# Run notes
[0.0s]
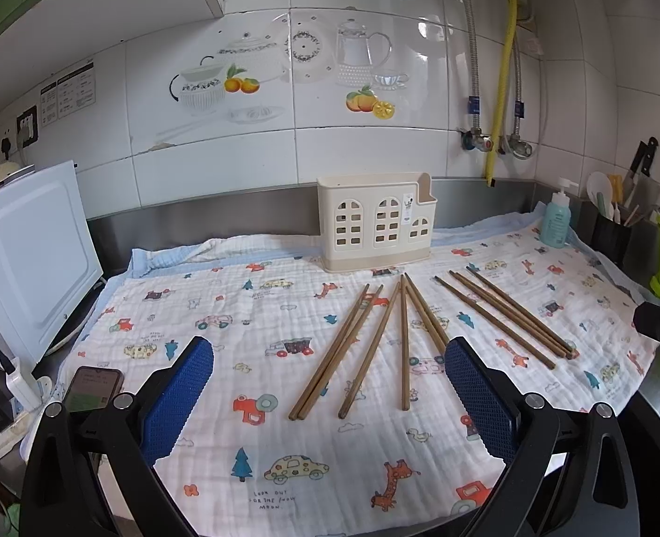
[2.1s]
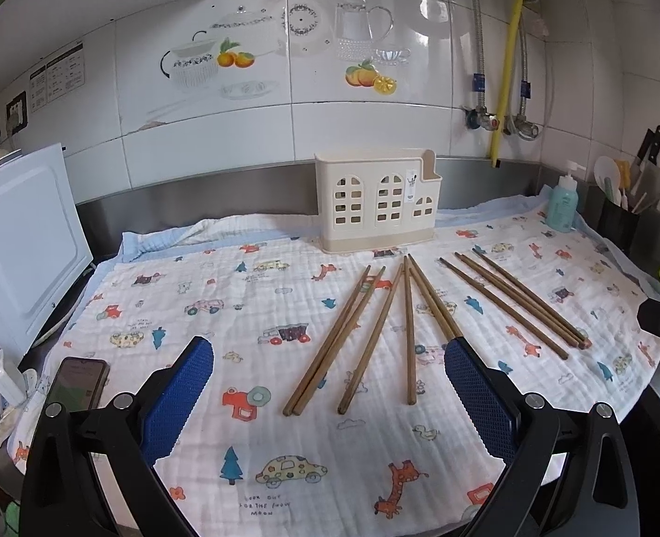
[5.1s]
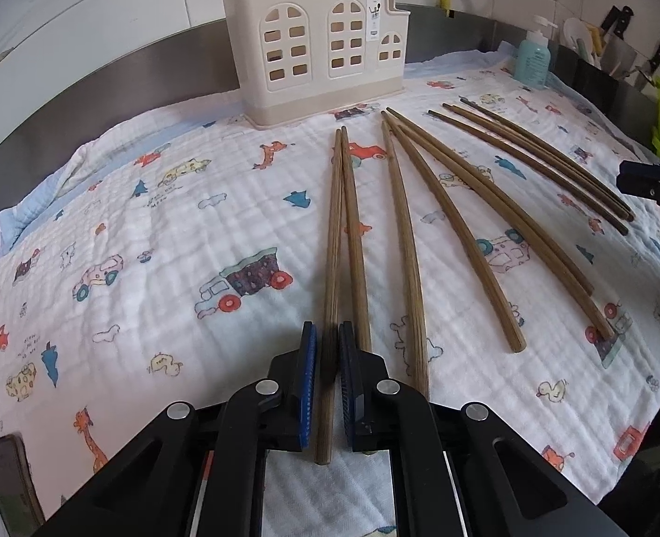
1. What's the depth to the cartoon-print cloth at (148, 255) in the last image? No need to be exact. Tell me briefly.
About 16cm.
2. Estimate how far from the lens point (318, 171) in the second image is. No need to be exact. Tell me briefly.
About 38cm from the camera.
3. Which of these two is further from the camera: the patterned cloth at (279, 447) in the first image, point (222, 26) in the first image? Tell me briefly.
Point (222, 26) in the first image is further away.
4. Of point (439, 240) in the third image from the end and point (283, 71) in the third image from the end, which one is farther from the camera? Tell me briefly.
That's point (439, 240) in the third image from the end.
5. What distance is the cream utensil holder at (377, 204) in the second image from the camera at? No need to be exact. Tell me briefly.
40cm or so.
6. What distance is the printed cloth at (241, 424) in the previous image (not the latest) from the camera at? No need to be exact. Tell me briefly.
Somewhere near 20cm.
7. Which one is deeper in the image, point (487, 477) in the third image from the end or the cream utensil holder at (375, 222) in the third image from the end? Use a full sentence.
I'd go with the cream utensil holder at (375, 222) in the third image from the end.
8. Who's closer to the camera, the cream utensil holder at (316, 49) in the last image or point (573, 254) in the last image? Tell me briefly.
Point (573, 254) in the last image is closest.
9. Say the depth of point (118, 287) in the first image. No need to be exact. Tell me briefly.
Approximately 42cm.
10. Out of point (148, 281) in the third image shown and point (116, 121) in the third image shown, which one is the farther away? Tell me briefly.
I think point (116, 121) in the third image shown.
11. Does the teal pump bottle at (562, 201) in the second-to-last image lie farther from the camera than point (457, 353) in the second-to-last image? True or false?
true
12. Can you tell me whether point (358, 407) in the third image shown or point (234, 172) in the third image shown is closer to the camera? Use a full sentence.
The closer one is point (358, 407) in the third image shown.
